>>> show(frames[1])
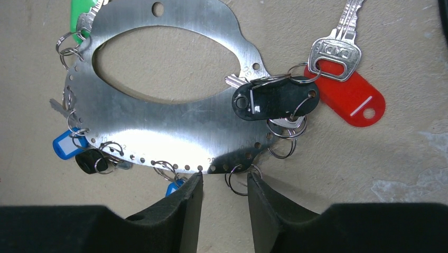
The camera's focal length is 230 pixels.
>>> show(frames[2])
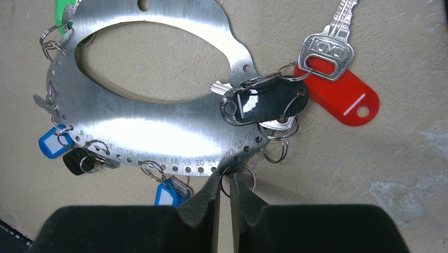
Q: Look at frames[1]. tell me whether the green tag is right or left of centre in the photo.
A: left
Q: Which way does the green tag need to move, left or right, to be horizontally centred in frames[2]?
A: right
